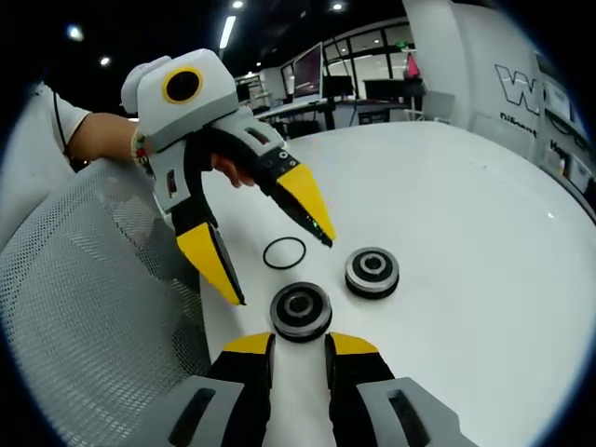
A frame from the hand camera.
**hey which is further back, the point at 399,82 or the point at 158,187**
Between the point at 399,82 and the point at 158,187, the object deeper in the scene is the point at 399,82.

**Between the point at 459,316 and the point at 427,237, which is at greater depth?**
Checking the point at 459,316 against the point at 427,237, the farther from the camera turns out to be the point at 427,237.

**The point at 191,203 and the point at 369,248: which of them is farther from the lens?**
Of the point at 191,203 and the point at 369,248, the more distant from the viewpoint is the point at 369,248.

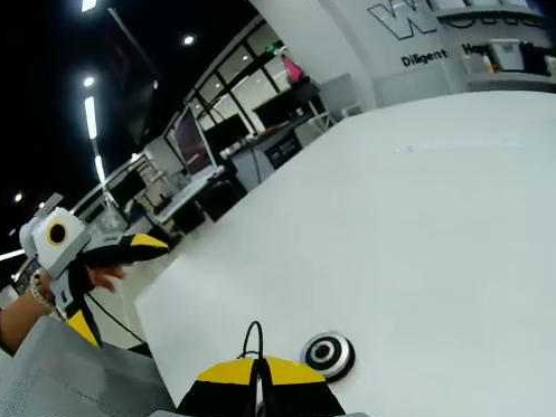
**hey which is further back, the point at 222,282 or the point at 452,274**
Between the point at 222,282 and the point at 452,274, the object deeper in the scene is the point at 222,282.

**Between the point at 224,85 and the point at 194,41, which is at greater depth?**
Checking the point at 224,85 against the point at 194,41, the farther from the camera turns out to be the point at 224,85.

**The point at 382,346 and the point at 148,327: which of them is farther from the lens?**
Of the point at 382,346 and the point at 148,327, the more distant from the viewpoint is the point at 148,327.

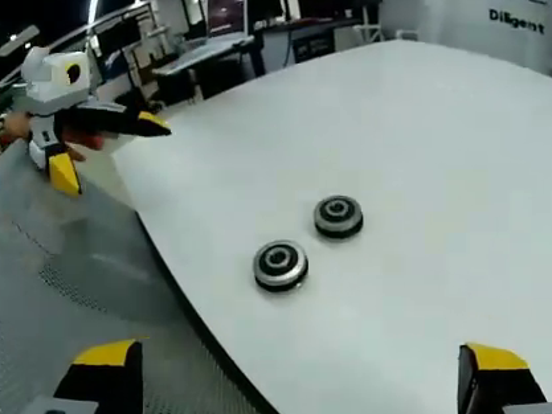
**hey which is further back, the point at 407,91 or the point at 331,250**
Between the point at 407,91 and the point at 331,250, the object deeper in the scene is the point at 407,91.

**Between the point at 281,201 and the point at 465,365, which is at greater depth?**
Checking the point at 281,201 against the point at 465,365, the farther from the camera turns out to be the point at 281,201.

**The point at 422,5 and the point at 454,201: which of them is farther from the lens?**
Of the point at 422,5 and the point at 454,201, the more distant from the viewpoint is the point at 422,5.

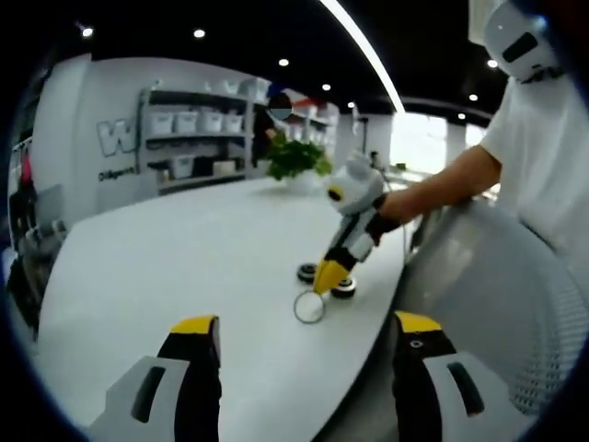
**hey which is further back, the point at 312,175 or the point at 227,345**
Between the point at 312,175 and the point at 227,345, the object deeper in the scene is the point at 312,175.

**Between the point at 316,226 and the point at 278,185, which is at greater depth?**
Checking the point at 316,226 against the point at 278,185, the farther from the camera turns out to be the point at 278,185.

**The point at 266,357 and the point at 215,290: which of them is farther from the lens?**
Of the point at 266,357 and the point at 215,290, the more distant from the viewpoint is the point at 215,290.

